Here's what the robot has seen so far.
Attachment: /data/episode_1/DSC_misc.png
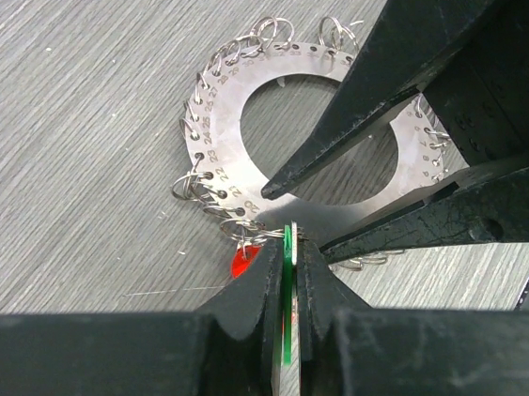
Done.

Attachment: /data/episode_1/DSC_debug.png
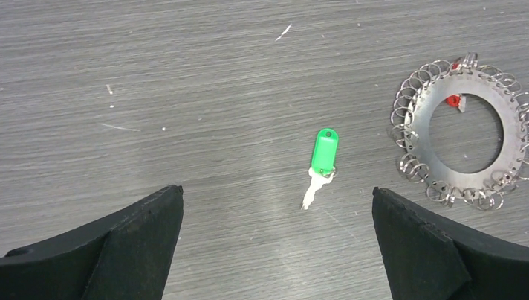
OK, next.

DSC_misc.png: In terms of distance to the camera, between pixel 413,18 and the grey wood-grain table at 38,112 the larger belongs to the grey wood-grain table at 38,112.
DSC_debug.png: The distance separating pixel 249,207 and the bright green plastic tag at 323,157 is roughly nine centimetres.
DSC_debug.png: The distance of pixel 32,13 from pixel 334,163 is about thirty-four centimetres.
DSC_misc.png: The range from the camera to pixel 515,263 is twenty-three centimetres.
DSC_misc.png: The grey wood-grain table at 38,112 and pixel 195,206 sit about ten centimetres from each other.
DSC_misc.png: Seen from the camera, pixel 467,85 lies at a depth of eleven centimetres.
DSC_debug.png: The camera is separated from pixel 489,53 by thirty-five centimetres.
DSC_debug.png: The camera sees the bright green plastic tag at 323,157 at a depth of thirty-two centimetres.
